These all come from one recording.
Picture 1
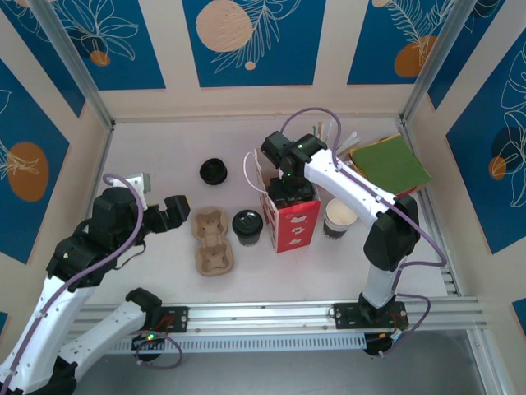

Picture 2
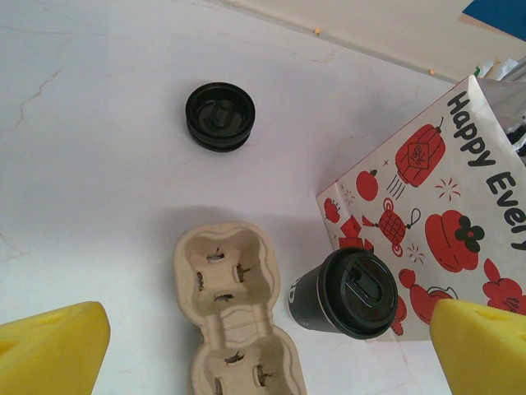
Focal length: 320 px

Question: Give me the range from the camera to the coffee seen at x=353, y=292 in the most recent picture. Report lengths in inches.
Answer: The depth is 11.8 inches.

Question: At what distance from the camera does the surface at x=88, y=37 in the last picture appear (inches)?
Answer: Around 17.4 inches.

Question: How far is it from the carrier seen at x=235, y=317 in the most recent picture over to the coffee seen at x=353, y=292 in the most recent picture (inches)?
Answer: The distance is about 4.5 inches.

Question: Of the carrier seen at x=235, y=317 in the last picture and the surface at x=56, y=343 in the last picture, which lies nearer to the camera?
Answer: The closer one is the surface at x=56, y=343 in the last picture.

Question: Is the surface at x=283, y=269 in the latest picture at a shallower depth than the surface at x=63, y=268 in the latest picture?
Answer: No.

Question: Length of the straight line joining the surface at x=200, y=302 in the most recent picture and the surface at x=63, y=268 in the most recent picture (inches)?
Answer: roughly 5.6 inches

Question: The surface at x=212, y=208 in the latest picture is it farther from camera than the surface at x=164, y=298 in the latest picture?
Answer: Yes.

